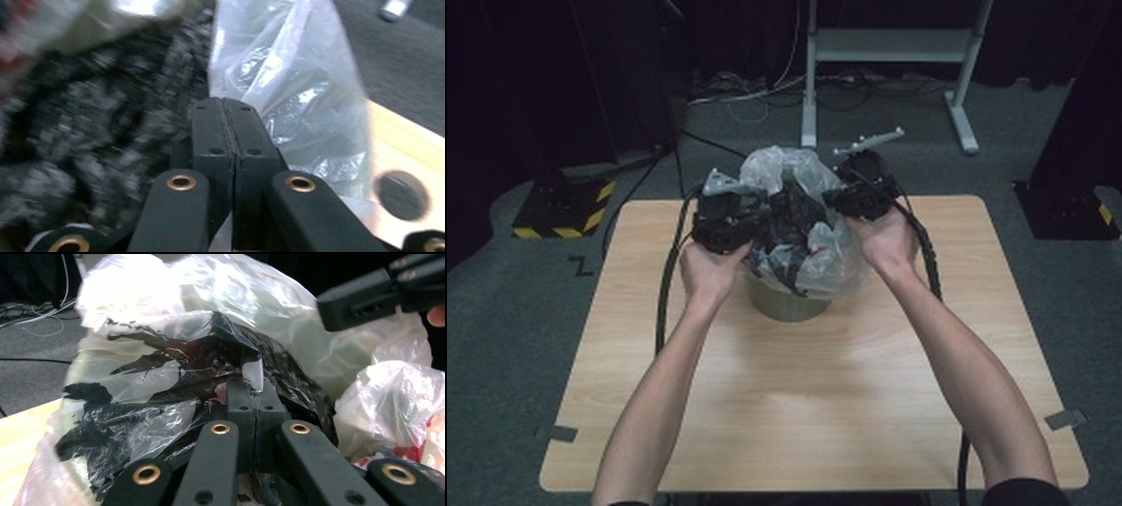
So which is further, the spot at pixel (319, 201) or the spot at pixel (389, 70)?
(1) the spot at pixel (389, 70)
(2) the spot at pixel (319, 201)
1
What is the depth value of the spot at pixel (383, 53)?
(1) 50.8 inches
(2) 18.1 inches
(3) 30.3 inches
1
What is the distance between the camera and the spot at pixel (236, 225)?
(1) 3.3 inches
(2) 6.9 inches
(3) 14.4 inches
1
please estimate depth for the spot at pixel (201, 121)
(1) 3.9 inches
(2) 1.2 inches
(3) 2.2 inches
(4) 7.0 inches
1
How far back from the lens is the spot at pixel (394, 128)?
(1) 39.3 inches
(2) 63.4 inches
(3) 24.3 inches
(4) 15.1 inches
4
